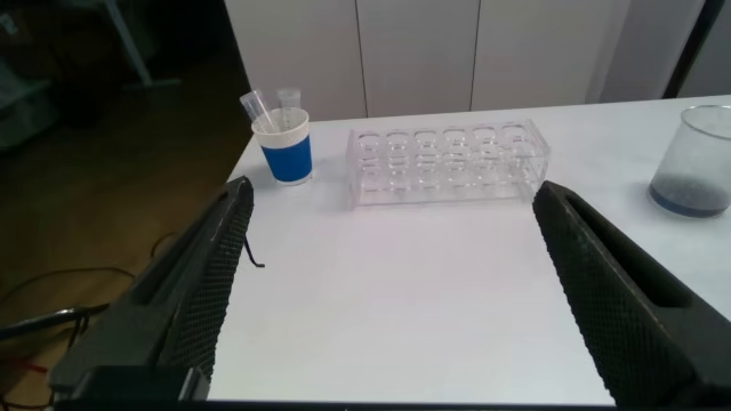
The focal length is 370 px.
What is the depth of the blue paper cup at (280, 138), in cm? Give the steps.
Real size ~ 10.3 cm
Edge pixels: (278, 108), (285, 182)
Size in the image = sqrt((285 - 278)**2 + (182 - 108)**2) = 74 px
Distance from the camera = focal length * real size / size in the image = 370 * 10.3 / 74 = 51.5 cm
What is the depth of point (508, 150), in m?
0.438
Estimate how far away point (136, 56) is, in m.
3.184
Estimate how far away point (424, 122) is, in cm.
62.3
